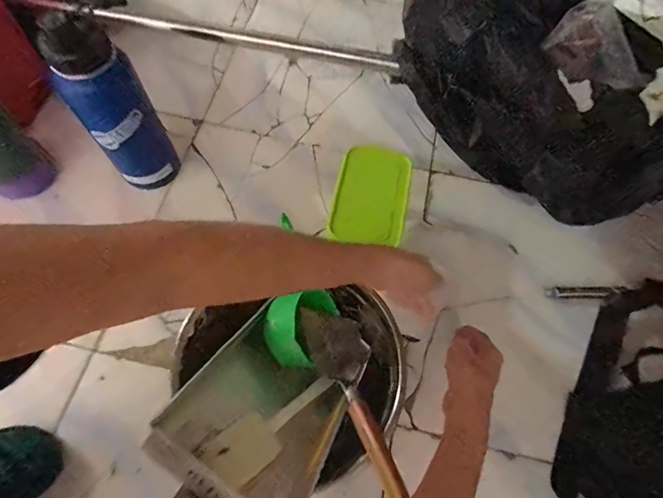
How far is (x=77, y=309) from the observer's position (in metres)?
0.191

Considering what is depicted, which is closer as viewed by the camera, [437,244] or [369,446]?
[369,446]

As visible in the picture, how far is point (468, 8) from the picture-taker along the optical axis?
0.491m

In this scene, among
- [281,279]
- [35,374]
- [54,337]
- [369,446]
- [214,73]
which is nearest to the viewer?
[54,337]

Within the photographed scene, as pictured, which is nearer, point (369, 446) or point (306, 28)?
point (369, 446)

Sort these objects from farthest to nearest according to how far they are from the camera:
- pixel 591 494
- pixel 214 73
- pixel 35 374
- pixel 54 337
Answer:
pixel 214 73, pixel 35 374, pixel 591 494, pixel 54 337

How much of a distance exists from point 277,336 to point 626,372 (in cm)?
43.4

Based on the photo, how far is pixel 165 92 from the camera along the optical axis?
2.505ft

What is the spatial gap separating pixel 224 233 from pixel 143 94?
13.37 inches

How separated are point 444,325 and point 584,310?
0.640 ft

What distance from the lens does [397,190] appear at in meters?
0.512

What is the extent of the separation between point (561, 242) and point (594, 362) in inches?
9.00

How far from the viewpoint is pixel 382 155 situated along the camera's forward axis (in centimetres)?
53.4

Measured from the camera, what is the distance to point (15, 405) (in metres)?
0.469

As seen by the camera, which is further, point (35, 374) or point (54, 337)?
point (35, 374)

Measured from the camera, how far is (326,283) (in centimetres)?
35.5

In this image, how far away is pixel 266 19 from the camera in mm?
780

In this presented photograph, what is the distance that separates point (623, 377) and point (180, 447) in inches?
20.18

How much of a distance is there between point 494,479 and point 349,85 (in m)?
0.674

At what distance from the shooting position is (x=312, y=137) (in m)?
0.680

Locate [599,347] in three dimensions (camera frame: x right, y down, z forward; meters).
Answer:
(0.358, 0.131, 0.526)

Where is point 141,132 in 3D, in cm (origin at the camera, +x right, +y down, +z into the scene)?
(-25.3, -15.5, 52.3)

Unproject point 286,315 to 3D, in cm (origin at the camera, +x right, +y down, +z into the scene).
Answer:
(-4.6, 6.9, 40.4)
